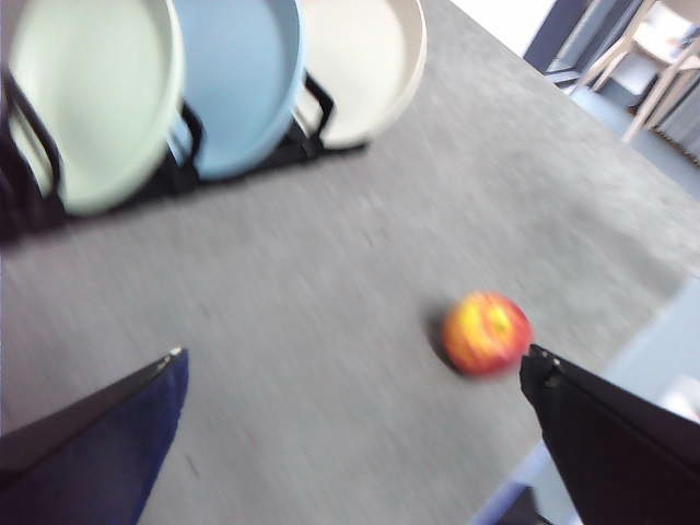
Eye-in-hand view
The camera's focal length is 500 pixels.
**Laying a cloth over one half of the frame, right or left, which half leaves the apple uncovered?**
Left.

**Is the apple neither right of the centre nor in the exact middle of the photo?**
No.

